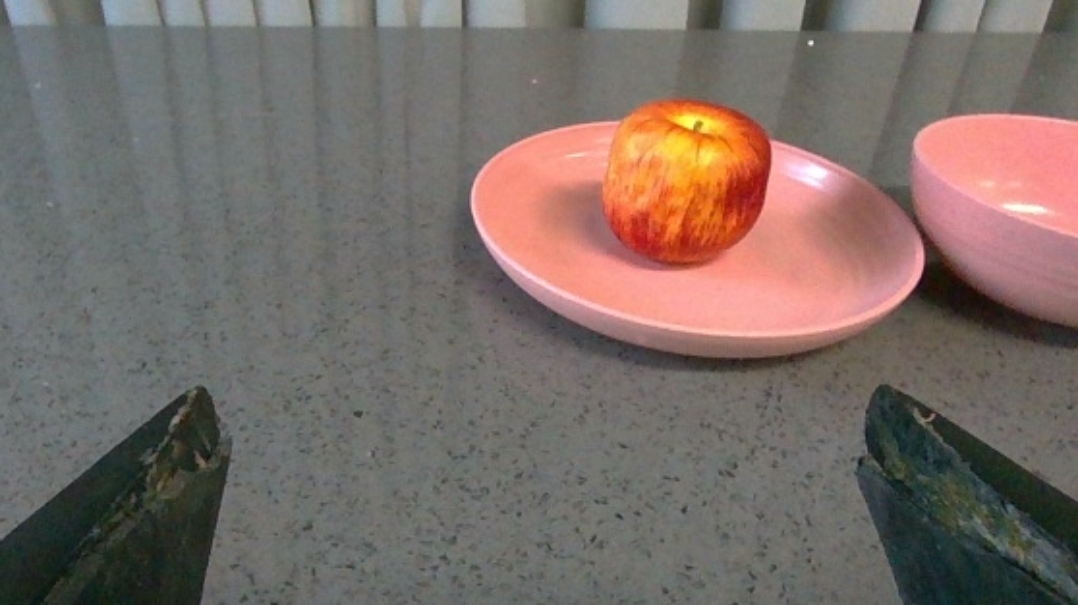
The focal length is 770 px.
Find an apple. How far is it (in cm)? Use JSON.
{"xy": [684, 184], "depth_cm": 30.9}
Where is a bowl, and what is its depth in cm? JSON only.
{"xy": [993, 176], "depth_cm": 37.5}
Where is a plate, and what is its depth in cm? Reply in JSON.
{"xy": [831, 258], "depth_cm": 34.6}
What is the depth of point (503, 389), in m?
0.28
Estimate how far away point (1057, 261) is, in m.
0.28
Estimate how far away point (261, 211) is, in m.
0.40
